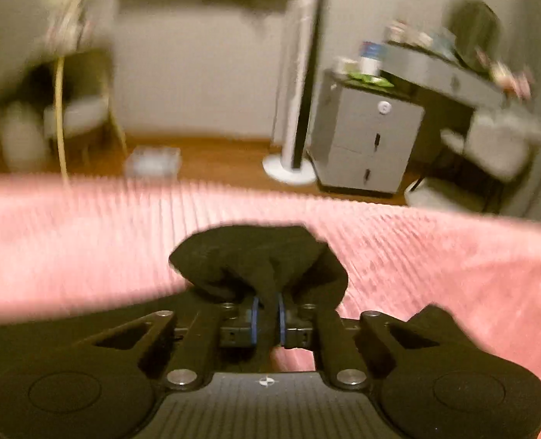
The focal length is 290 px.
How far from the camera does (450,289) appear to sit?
0.250 m

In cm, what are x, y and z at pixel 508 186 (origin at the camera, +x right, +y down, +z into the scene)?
(126.8, -18.5, 115.7)

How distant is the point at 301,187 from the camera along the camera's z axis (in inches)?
53.86

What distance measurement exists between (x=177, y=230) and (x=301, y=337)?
0.226 metres

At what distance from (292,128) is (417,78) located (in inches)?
25.49

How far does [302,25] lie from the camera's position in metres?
1.050

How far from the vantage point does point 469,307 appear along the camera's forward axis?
0.231 m

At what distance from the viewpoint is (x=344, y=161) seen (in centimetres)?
125.5

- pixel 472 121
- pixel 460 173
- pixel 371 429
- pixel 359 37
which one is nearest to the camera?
pixel 371 429

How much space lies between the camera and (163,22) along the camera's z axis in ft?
4.039

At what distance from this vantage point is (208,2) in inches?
46.93

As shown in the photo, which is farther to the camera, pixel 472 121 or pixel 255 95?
pixel 255 95

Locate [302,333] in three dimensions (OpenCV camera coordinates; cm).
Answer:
(1.0, 3.7, 8.8)

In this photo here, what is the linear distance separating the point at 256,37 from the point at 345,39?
0.466 metres

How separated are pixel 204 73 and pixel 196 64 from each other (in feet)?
0.239

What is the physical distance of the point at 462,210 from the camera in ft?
4.454

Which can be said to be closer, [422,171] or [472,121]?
[472,121]
